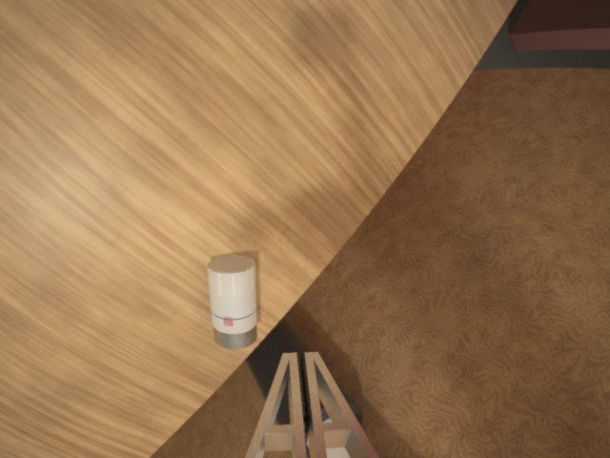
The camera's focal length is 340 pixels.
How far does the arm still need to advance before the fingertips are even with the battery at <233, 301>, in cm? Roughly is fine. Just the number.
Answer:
11
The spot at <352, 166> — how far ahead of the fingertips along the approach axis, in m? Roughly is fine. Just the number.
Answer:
0.19
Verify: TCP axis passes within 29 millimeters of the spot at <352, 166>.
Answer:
nope
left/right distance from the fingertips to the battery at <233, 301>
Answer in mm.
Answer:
left 31
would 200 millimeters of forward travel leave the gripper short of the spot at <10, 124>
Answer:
nope
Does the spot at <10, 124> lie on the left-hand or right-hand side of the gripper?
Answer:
left
